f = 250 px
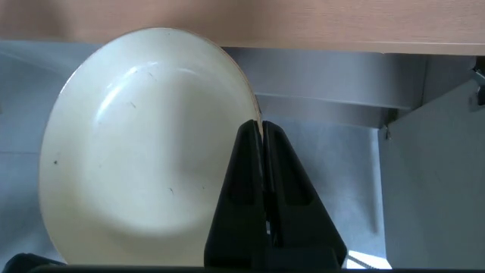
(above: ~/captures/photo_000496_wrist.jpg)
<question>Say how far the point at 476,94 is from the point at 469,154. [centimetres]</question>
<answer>Around 7.2 cm</answer>
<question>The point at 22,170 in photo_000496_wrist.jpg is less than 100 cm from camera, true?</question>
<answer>Yep</answer>
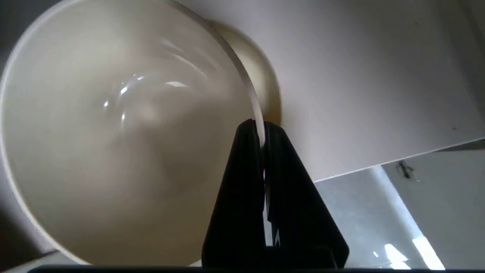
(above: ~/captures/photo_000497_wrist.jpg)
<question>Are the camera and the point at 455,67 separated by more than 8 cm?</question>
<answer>Yep</answer>
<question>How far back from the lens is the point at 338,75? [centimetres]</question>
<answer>Around 17.4 cm</answer>
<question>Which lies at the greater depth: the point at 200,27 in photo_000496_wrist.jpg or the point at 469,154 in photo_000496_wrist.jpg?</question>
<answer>The point at 469,154 in photo_000496_wrist.jpg</answer>
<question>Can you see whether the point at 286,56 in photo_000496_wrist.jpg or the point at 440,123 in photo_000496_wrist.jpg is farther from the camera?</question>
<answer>The point at 286,56 in photo_000496_wrist.jpg</answer>
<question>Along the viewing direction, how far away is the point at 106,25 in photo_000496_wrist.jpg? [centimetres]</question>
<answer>Around 27.3 cm</answer>
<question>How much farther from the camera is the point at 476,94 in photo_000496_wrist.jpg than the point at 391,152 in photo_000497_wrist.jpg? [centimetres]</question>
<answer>12.6 cm</answer>
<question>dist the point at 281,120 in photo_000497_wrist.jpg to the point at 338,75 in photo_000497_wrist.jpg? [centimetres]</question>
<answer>Around 5.0 cm</answer>
